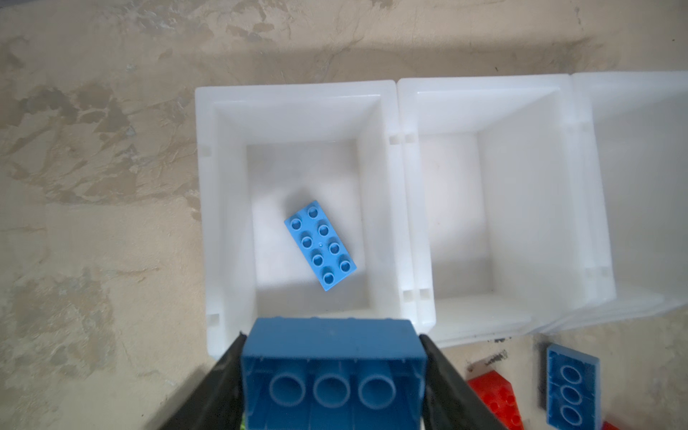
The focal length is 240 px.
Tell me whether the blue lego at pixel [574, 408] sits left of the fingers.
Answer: No.
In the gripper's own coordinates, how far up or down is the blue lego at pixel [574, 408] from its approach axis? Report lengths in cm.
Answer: The TCP, moving up or down in the gripper's own frame to center on the blue lego at pixel [574, 408], needs to go 15.3 centimeters down.
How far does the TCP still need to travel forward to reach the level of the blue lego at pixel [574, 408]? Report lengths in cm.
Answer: The blue lego at pixel [574, 408] is 5.1 centimeters ahead.
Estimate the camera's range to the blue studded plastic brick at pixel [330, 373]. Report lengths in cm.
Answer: Depth: 7.8 centimeters.
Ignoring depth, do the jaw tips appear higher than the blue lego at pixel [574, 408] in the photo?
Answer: Yes.
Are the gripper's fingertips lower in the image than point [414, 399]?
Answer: No.
